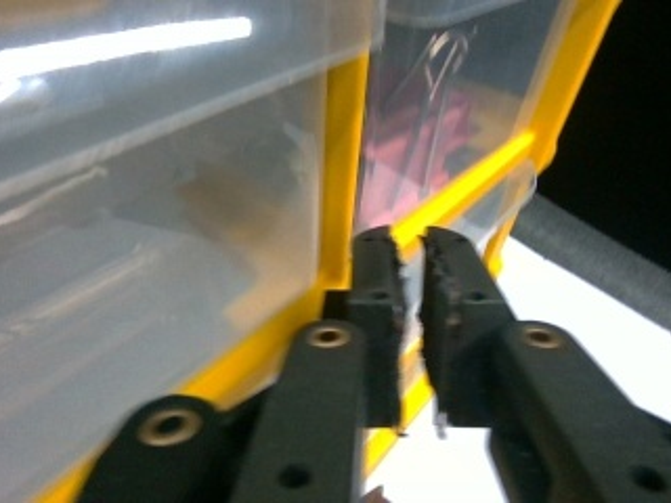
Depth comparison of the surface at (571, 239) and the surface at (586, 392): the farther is the surface at (571, 239).
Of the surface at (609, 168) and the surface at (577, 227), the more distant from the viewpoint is the surface at (577, 227).
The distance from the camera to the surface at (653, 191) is 1.03 meters.
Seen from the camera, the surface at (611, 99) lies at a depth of 0.98 meters.
